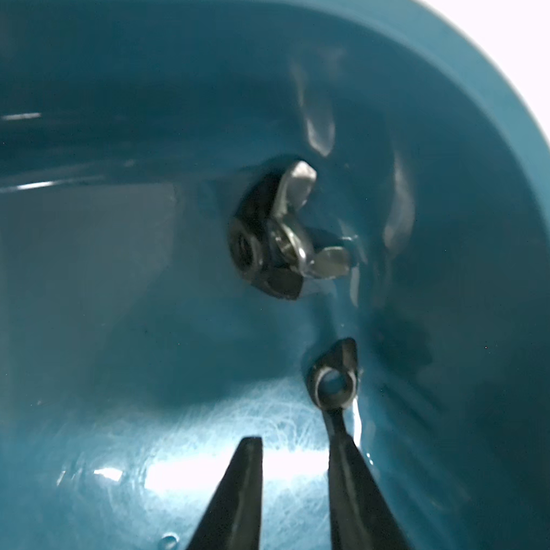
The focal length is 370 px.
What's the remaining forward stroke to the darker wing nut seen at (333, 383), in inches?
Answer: 1.0 inches
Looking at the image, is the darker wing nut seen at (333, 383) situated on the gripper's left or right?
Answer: right
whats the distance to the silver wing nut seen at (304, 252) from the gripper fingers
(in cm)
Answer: 5.1 centimetres
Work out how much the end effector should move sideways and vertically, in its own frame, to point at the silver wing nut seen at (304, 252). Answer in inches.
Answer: right: 0.1 inches / up: 1.7 inches
